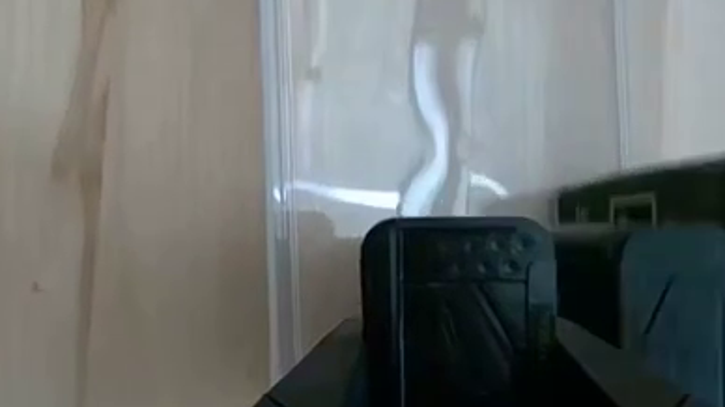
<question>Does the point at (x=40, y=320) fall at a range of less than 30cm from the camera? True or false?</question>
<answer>True.</answer>
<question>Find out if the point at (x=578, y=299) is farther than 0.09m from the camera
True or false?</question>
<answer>True.</answer>
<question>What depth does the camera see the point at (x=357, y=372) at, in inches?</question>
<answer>Its depth is about 3.2in.</answer>
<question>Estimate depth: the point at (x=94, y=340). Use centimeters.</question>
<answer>The depth is 18.0cm.</answer>
